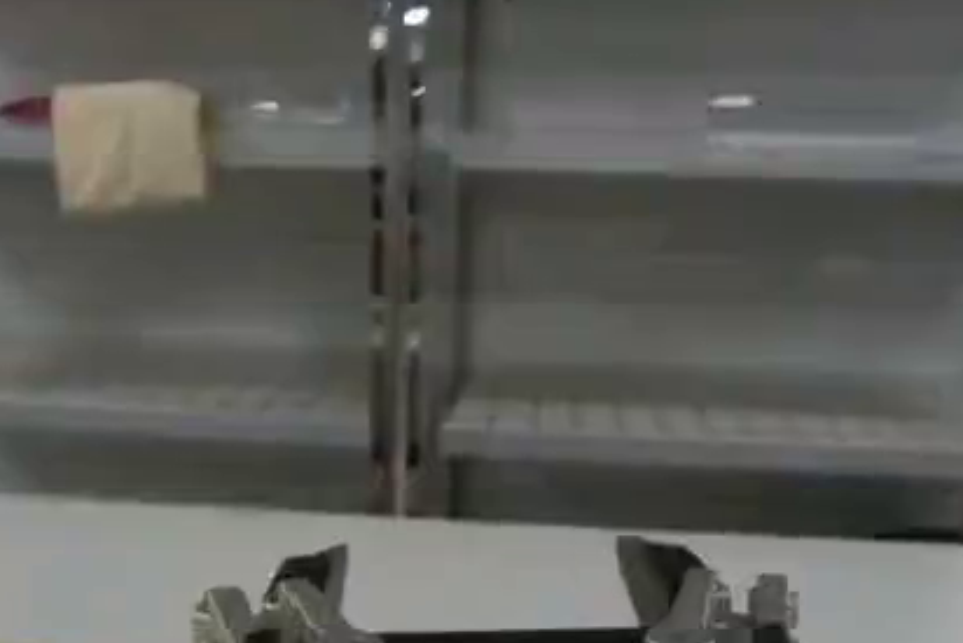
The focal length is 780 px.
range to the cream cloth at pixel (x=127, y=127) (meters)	0.985
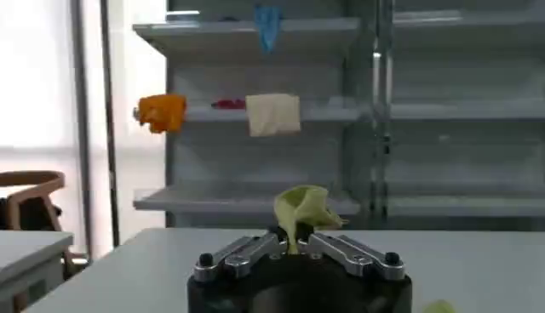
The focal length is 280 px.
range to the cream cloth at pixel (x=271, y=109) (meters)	1.066
